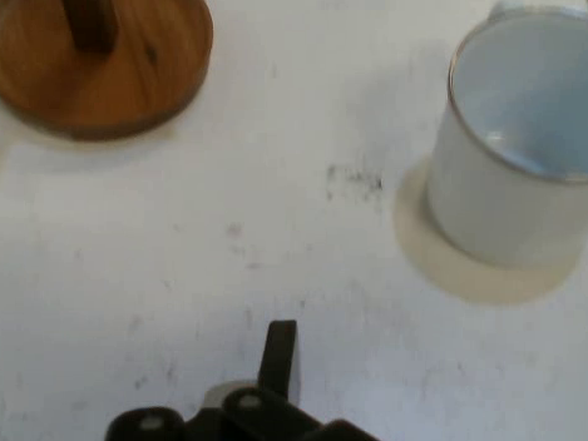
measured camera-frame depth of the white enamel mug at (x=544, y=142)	45.3 centimetres
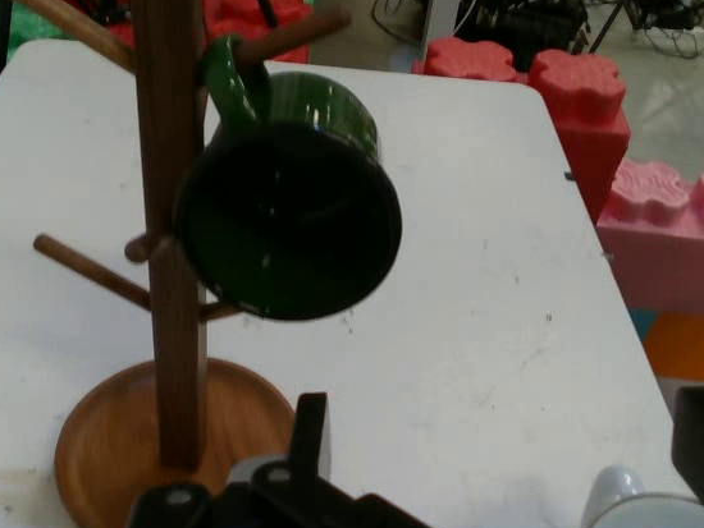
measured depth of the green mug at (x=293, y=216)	38.5 centimetres
